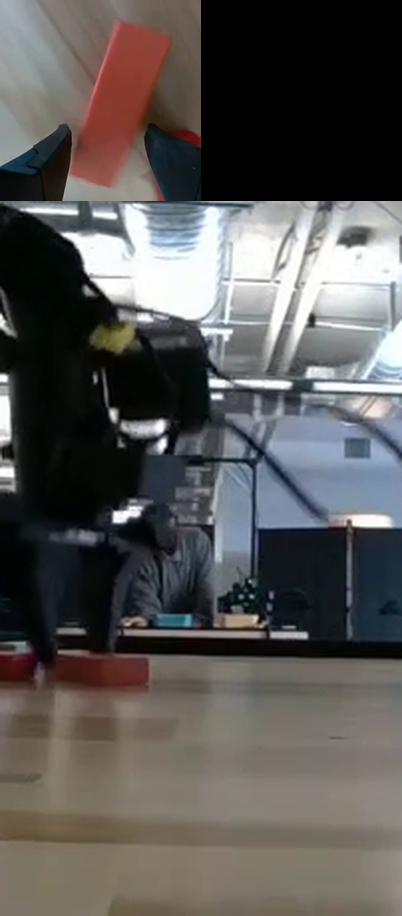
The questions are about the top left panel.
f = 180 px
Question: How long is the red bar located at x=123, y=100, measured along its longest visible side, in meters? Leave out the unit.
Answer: 0.09

